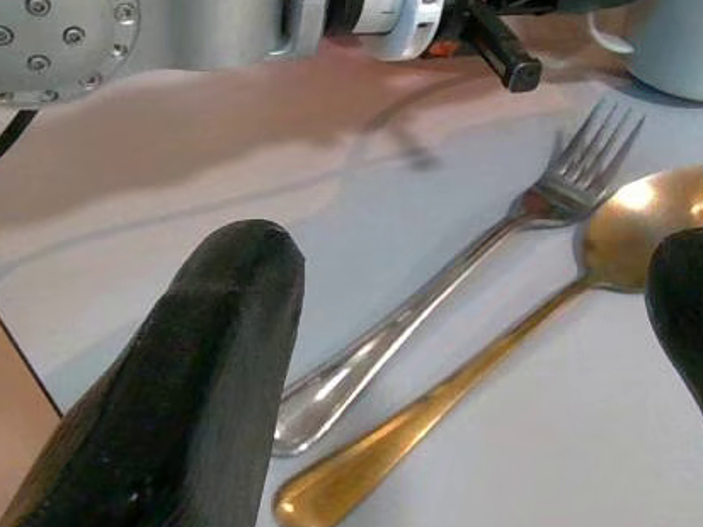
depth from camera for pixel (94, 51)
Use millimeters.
183 mm.
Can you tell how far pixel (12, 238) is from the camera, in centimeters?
26.8 cm.
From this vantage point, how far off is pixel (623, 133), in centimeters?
26.8 cm.
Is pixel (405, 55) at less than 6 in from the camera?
No.
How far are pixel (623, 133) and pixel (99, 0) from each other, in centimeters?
19.9 cm.
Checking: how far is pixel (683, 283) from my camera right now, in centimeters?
8.8 cm.
